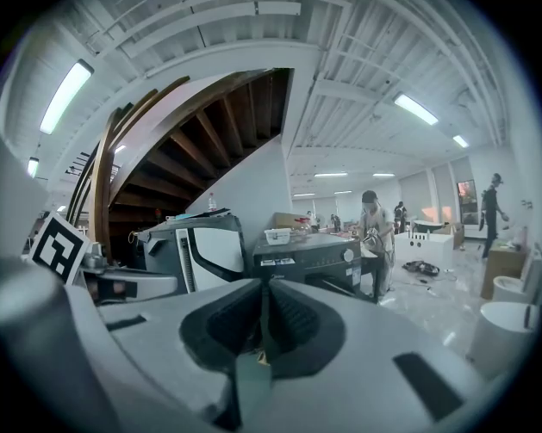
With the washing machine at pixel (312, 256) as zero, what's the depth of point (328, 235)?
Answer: 1.1 ft.
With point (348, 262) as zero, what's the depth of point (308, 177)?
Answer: 12.6 ft.
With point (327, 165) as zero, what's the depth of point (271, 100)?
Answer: -7.8 ft.
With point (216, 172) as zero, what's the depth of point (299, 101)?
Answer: -2.1 ft.
